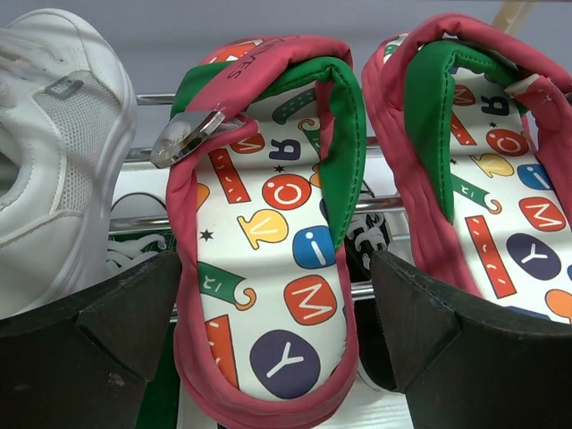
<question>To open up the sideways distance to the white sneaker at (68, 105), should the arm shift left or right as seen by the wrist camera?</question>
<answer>Right.</answer>
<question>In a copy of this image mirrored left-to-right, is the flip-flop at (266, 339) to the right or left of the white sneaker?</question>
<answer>Left.</answer>
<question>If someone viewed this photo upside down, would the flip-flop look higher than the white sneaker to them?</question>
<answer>Yes.</answer>
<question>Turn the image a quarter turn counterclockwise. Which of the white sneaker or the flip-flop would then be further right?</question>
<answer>The flip-flop.</answer>
